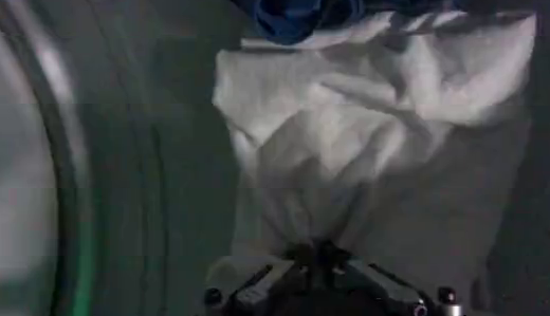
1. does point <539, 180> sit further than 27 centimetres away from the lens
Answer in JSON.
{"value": false}
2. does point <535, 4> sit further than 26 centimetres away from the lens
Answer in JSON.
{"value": false}
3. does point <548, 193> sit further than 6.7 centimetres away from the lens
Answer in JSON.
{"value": true}
